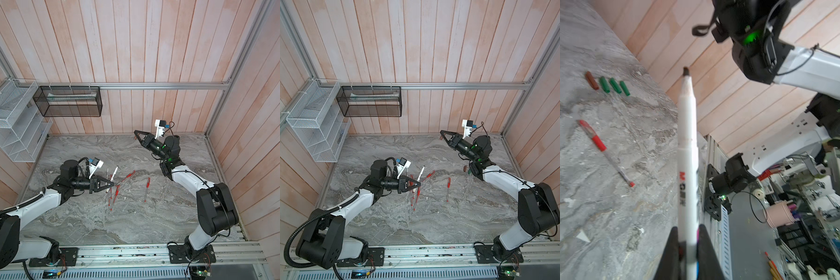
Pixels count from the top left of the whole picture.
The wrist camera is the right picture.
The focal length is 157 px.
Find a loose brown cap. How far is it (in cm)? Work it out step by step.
Location: (592, 80)
Edge pixels: (586, 72), (597, 90)
Apparent span = √((597 − 586)² + (90 − 72)²) = 21 px
Actual span ≈ 4.5 cm
Distance from the camera = focal length × actual span ÷ apparent span = 157 × 4.5 ÷ 21 = 33.6 cm
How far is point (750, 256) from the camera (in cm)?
49.5
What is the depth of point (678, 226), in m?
0.081
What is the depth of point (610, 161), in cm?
29.7
